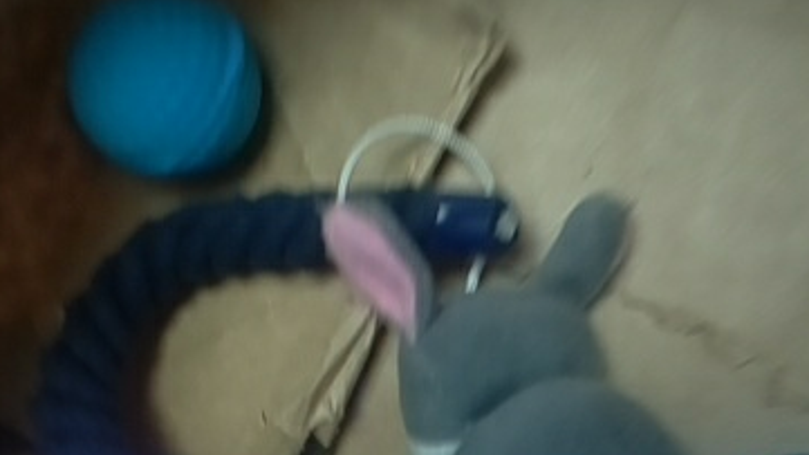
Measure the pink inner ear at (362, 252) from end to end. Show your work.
True size ≈ 2.4 cm
Endpoints: (328, 209), (416, 319)
Size in the image = sqrt((416 - 328)^2 + (319 - 209)^2) = 141 px
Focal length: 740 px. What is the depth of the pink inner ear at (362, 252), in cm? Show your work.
Distance from the camera = focal length * true size / size in the image = 740 * 2.4 / 141 = 12.6 cm
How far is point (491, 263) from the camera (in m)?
0.149
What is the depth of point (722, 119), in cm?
13.9
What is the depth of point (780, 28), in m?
0.135
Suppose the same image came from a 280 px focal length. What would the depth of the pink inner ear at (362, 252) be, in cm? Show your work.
Distance from the camera = focal length * true size / size in the image = 280 * 2.4 / 141 = 4.8 cm
